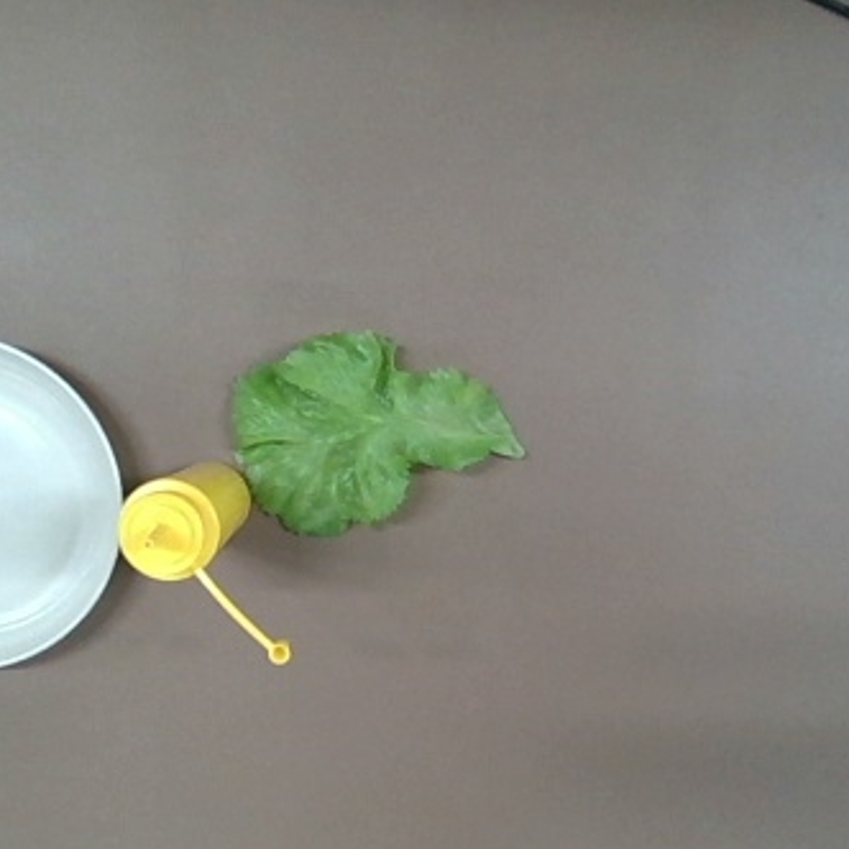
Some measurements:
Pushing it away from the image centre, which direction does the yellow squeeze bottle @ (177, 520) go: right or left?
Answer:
left
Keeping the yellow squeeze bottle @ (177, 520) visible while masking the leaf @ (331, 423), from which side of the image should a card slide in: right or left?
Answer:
right
